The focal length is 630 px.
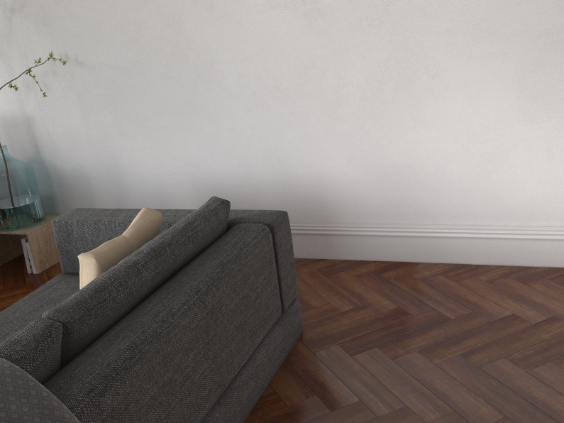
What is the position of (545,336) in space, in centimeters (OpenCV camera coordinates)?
(121, 57, 282)

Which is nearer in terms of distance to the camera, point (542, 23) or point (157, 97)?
point (542, 23)

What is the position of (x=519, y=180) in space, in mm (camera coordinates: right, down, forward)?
(1312, -170, 3413)

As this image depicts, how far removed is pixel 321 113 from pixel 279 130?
0.98ft

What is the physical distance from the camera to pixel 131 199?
174 inches

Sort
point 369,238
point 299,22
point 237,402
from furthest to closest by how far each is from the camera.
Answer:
point 369,238 > point 299,22 > point 237,402

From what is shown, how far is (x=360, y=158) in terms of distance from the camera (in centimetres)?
371

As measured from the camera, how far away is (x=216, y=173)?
410cm

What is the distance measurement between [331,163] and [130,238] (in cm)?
166

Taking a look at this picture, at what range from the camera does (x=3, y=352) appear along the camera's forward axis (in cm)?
170

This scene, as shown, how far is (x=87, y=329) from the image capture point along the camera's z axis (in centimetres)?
194

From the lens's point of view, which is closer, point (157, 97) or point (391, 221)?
point (391, 221)

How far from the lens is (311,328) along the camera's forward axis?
317cm

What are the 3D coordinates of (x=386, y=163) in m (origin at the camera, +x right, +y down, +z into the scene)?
(0.61, -0.28, 3.66)

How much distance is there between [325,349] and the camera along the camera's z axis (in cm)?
296

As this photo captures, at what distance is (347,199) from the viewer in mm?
3826

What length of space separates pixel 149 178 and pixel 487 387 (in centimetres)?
265

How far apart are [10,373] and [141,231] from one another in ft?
3.08

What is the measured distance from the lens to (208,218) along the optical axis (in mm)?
2628

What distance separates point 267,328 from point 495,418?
100 centimetres

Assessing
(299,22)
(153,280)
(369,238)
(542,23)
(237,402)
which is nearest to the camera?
(153,280)

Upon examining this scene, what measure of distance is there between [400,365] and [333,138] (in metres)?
1.49
